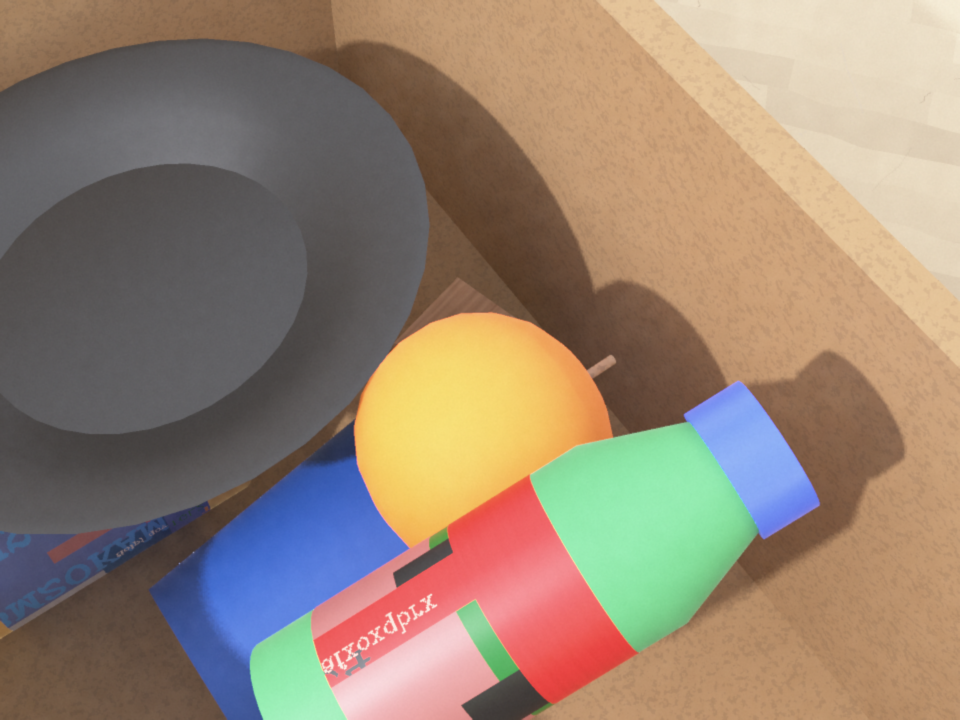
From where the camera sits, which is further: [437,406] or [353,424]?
[353,424]

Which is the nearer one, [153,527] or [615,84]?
[615,84]

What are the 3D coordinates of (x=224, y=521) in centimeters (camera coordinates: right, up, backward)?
(-8.4, -5.3, -42.3)

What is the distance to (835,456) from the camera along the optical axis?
0.328 m

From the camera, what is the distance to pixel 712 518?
9.89 inches

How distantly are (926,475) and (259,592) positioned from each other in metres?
0.168

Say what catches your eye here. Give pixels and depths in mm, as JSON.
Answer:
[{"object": "bottle", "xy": [544, 578], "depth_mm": 248}]

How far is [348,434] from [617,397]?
4.26 inches

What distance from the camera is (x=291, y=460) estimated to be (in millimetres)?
434

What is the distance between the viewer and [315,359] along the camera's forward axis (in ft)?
1.045

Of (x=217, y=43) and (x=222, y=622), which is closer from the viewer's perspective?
(x=222, y=622)

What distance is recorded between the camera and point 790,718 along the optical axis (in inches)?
15.61

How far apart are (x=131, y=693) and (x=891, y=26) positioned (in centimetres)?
39.1

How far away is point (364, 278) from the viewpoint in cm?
33.0

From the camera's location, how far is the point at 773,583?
404 mm

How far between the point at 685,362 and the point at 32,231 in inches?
7.47

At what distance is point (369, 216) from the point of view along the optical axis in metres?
0.341

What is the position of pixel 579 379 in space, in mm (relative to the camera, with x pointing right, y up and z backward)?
(23, -4, -297)
